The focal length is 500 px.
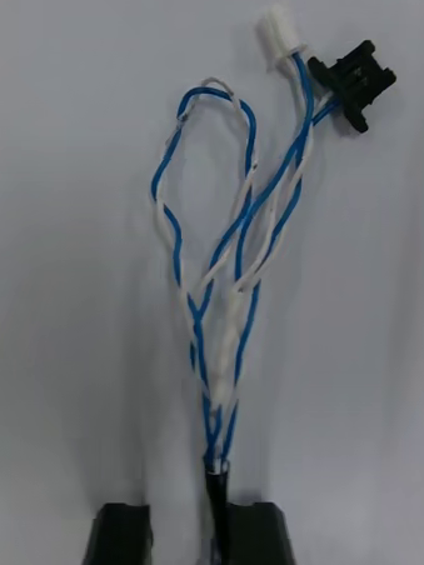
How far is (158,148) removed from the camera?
0.09m

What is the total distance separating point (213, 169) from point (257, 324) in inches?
1.23

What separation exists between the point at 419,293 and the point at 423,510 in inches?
1.99

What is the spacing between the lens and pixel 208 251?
0.10 metres

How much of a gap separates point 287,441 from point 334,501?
0.02m

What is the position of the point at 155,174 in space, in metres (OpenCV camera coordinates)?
(-0.010, -0.020, 0.090)

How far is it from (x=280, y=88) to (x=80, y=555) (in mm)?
108

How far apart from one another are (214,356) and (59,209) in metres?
0.04

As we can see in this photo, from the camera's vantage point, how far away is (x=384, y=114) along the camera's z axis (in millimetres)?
90

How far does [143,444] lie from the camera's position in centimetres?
10.4

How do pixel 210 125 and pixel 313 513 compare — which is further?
pixel 313 513

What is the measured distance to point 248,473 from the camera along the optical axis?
10.7cm

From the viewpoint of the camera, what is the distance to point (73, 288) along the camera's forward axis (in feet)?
0.31

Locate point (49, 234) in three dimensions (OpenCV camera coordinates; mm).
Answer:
(-31, -9, 92)

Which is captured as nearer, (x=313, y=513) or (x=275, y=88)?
(x=275, y=88)

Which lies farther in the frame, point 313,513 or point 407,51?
point 313,513

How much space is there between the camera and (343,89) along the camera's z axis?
0.09m

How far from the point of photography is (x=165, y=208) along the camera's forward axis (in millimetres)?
92

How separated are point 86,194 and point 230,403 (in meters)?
0.05

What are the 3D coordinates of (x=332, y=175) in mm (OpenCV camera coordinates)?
(22, -20, 92)

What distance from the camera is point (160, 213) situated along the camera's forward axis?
0.09 meters
